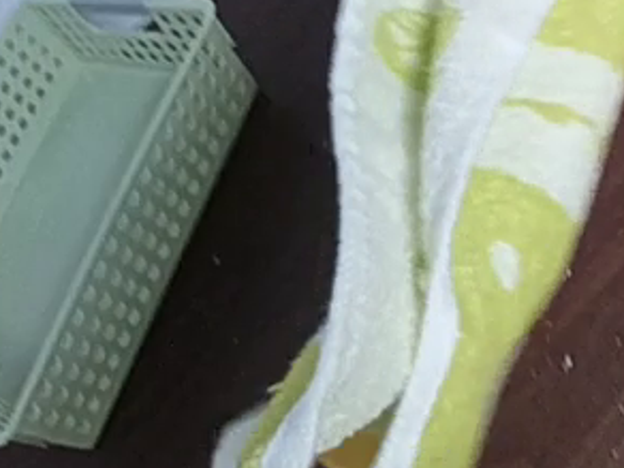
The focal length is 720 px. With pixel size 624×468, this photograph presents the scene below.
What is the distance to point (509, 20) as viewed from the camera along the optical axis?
5.69 inches

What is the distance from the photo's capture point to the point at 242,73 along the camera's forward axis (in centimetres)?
46.3

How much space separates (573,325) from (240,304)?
19.3 centimetres

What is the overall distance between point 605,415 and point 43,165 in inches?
17.34

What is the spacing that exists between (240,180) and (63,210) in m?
0.147

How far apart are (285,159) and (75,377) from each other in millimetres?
187

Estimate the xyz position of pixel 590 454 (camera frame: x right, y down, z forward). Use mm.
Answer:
(133, 107, 317)

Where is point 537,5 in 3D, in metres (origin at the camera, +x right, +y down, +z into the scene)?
(0.051, -0.050, 0.148)

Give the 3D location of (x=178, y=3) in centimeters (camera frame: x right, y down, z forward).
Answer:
(-8.4, -14.6, 43.2)

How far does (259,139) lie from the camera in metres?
0.469

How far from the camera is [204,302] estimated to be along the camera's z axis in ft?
1.434

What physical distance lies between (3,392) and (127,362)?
0.114 metres

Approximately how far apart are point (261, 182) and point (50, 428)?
20.0 centimetres

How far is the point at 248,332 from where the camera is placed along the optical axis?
41.7 centimetres

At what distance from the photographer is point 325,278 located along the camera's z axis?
0.412m

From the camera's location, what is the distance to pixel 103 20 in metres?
0.497

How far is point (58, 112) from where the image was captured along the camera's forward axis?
0.560 metres

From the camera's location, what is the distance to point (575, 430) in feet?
1.067
